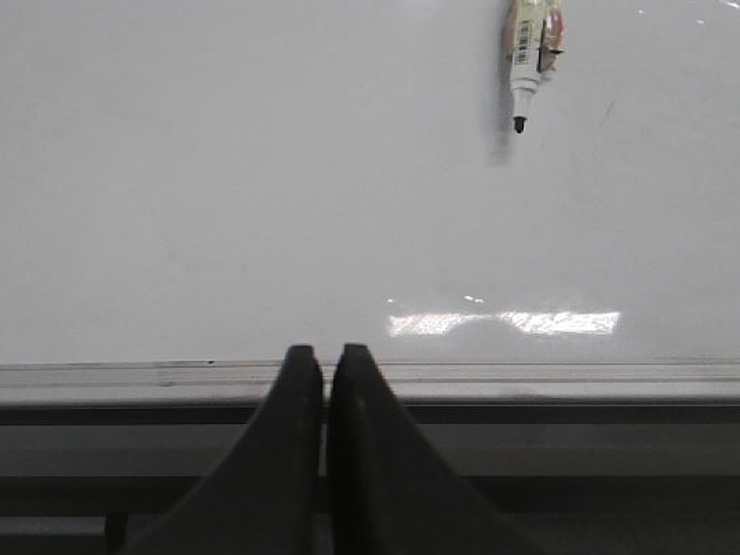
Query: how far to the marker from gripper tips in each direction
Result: right by 4.2 in, then up by 1.2 in, then forward by 9.8 in
